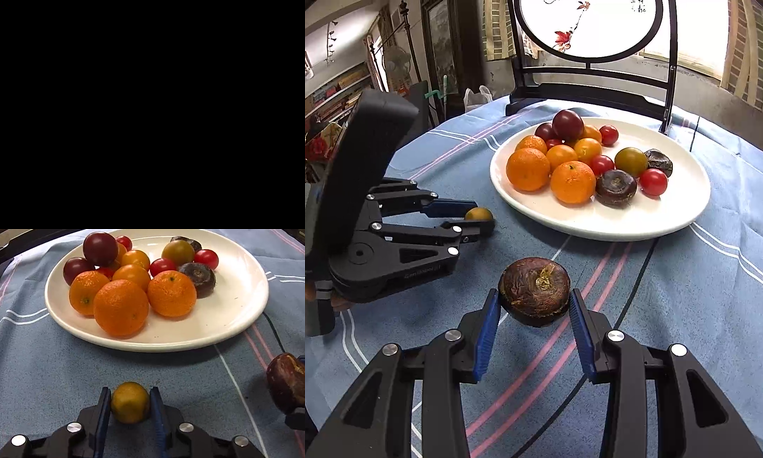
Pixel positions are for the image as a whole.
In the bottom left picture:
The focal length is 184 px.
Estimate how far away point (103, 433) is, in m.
0.086
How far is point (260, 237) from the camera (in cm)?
29.3
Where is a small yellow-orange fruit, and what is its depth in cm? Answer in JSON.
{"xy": [130, 402], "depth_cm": 11.0}
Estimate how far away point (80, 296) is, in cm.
15.4
